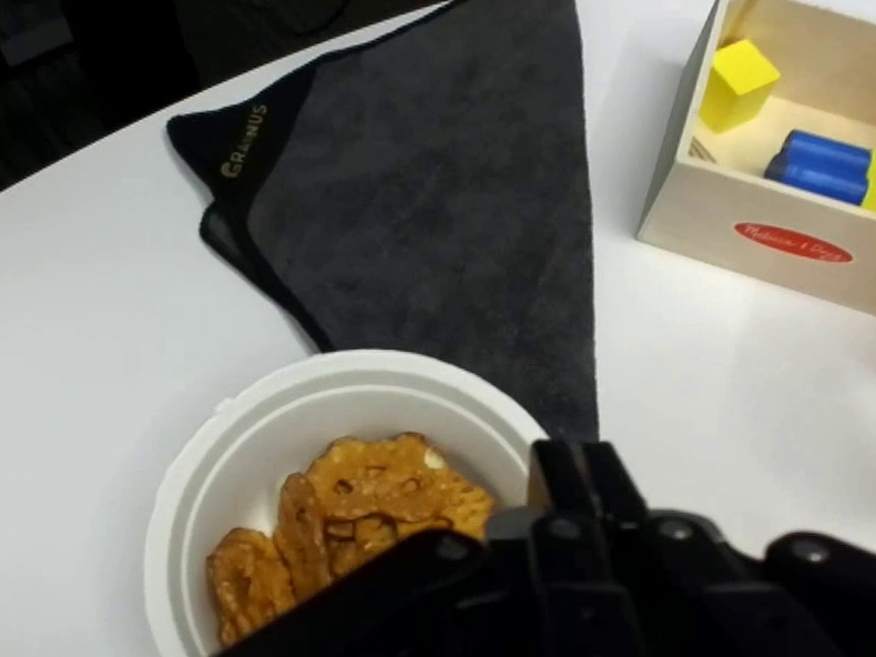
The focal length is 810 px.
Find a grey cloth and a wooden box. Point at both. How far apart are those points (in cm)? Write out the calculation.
Grey cloth: at (393, 170), depth ≈ 41.5 cm
Wooden box: at (875, 90), depth ≈ 44.0 cm
Difference in the image plane ≈ 26.5 cm
Depth difference = 44.0 - 41.5 = 2.5 cm
Distance = √(difference in the image plane² + depth difference²) = √(26.5² + 2.5²) = 26.6 cm
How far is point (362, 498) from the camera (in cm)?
30.9
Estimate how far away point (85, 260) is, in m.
0.391
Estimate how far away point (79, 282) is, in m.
0.387
